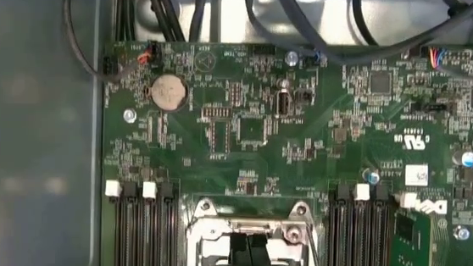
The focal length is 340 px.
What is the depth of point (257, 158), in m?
0.197
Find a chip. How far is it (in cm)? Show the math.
Location: (381, 80)
Opposite edges: (380, 71), (380, 93)
Size in pixels = 93 - 71 = 22 px
Physical size ≈ 1.3 cm
Distance = focal length × physical size / size in pixels = 340 × 1.3 / 22 = 20.1 cm
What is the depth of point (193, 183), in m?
0.198
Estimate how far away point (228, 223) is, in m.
0.191
